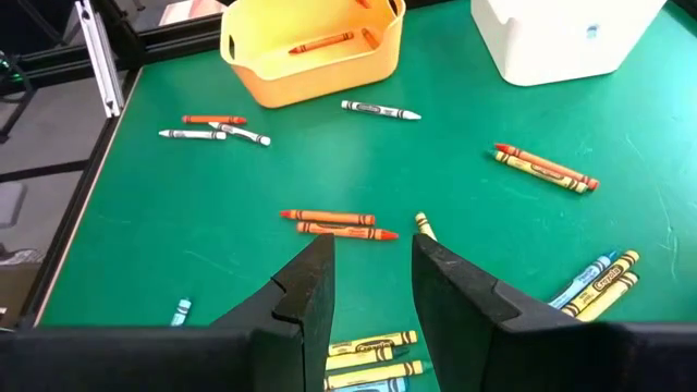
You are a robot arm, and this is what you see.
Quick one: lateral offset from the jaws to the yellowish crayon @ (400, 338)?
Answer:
2.8 cm right
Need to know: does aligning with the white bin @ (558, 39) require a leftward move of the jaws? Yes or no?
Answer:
no
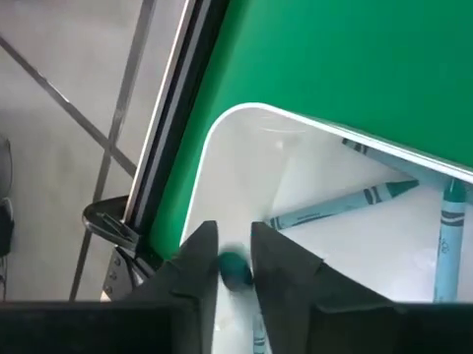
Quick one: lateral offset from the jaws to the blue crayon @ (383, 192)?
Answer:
8.5 cm right
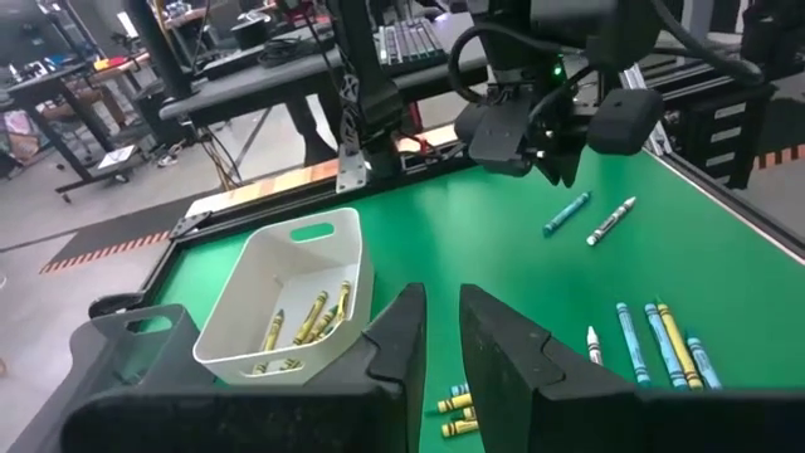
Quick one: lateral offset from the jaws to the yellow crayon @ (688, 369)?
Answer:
19.9 cm right
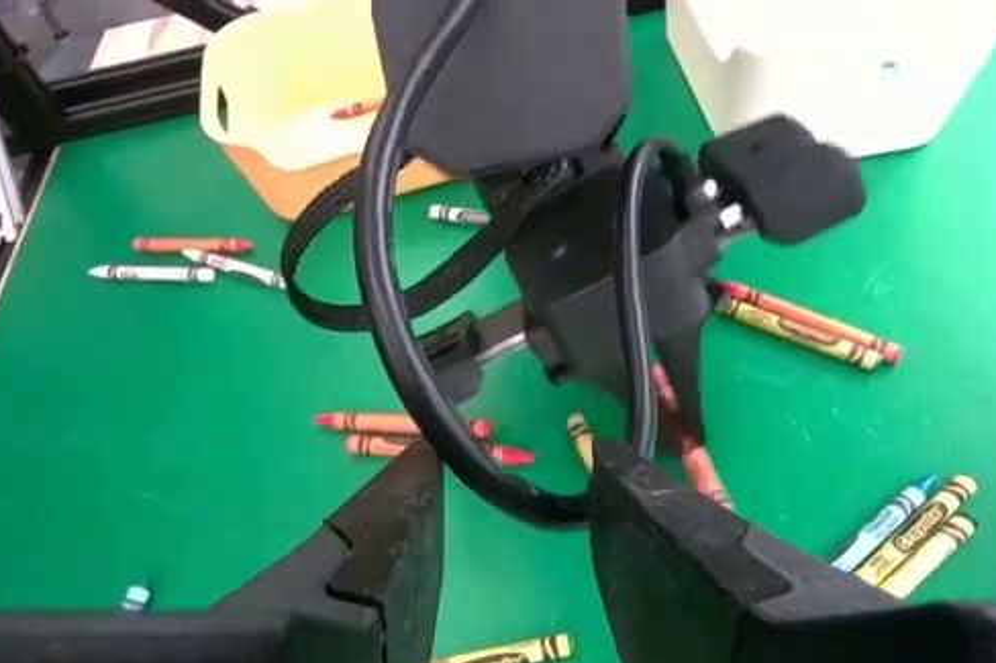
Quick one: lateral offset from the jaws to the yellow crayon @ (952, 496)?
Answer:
18.4 cm right
